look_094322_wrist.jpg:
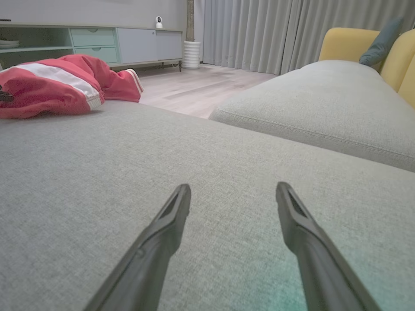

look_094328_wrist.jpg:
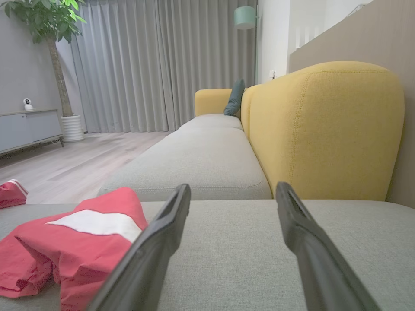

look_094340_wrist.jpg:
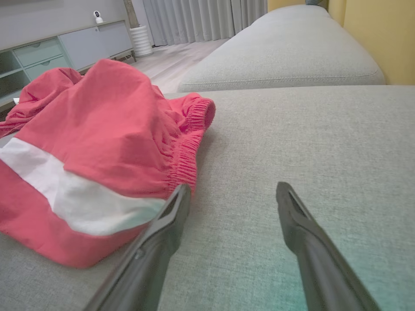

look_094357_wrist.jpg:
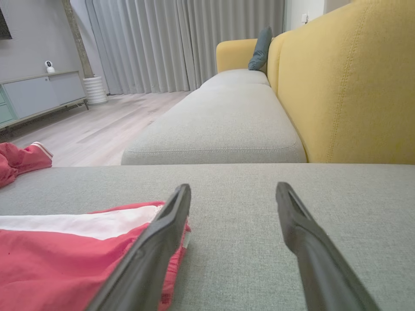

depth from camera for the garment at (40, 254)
The z-distance from the camera to the garment at (40, 254) is 231 millimeters.
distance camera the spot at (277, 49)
The distance between the lens and the spot at (277, 49) is 1537 millimeters.
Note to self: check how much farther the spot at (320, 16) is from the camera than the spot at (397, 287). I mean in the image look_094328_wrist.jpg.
Taking the spot at (397, 287) as the reference, the spot at (320, 16) is farther away by 1390 millimeters.
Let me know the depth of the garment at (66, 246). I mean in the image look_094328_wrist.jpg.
The garment at (66, 246) is at a depth of 214 millimeters.
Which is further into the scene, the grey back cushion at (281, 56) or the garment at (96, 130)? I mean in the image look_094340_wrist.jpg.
From the camera's viewpoint, the farther of the grey back cushion at (281, 56) and the garment at (96, 130) is the grey back cushion.
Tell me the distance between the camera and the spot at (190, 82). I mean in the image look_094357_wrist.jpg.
The camera sees the spot at (190, 82) at a depth of 3807 millimeters.
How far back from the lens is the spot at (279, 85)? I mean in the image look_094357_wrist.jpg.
The spot at (279, 85) appears at a camera distance of 1321 millimeters.
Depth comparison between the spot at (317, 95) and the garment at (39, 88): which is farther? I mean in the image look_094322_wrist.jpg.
Checking the spot at (317, 95) against the garment at (39, 88), the farther from the camera turns out to be the spot at (317, 95).
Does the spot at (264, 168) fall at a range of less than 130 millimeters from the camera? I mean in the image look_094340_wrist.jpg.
No.
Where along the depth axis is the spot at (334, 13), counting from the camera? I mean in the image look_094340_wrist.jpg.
The spot at (334, 13) sits 1447 millimeters from the camera.
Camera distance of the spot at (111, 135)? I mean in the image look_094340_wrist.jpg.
The camera sees the spot at (111, 135) at a depth of 149 millimeters.
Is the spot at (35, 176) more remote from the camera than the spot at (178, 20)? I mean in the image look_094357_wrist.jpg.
No.
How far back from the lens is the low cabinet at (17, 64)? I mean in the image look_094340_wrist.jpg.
The depth of the low cabinet at (17, 64) is 1866 millimeters.
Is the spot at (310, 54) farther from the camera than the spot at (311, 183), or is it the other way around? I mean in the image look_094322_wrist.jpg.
Between the spot at (310, 54) and the spot at (311, 183), the more distant from the lens is the spot at (310, 54).
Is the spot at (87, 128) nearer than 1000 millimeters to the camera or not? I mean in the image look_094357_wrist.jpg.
No.
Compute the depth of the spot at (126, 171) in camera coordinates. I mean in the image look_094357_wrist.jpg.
The distance from the camera to the spot at (126, 171) is 452 millimeters.
